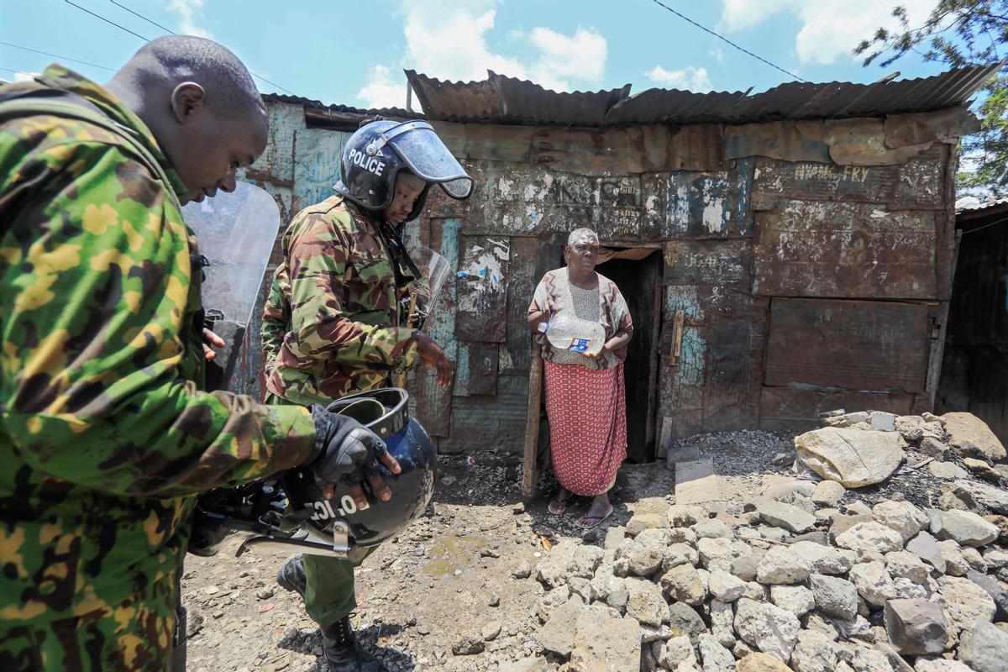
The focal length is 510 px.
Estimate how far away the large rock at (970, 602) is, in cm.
242.4
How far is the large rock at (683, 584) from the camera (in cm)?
238.7
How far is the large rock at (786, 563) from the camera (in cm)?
236.1
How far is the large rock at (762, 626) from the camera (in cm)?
211.7
